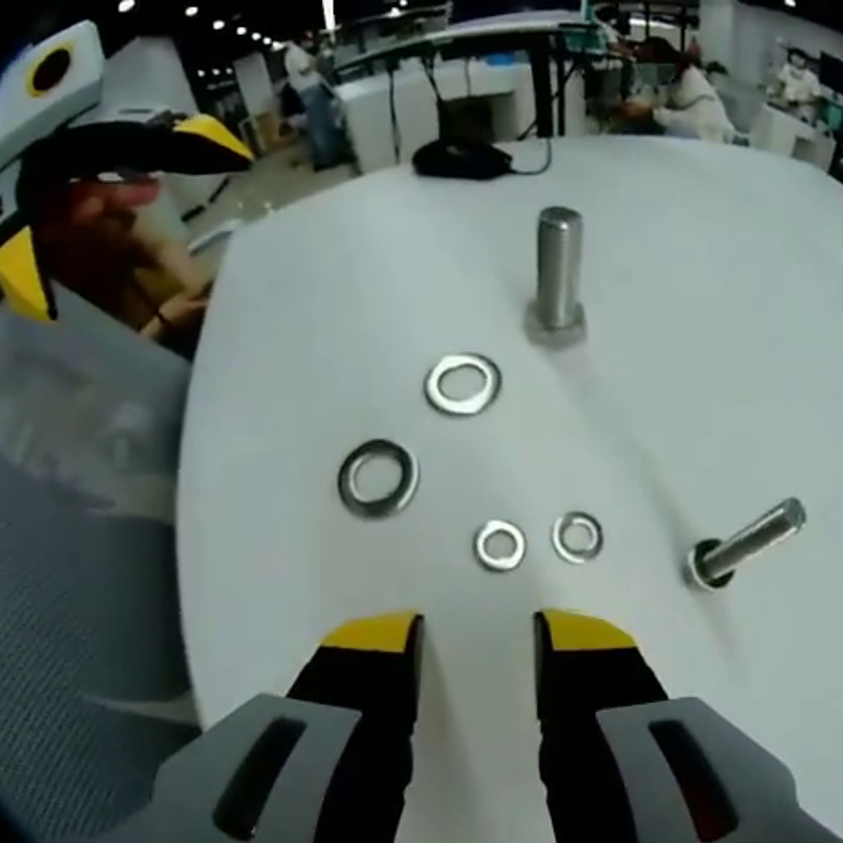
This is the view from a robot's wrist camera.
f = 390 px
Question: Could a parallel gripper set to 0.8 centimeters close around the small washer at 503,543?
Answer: No.

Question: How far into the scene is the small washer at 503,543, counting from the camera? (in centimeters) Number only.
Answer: 13.9

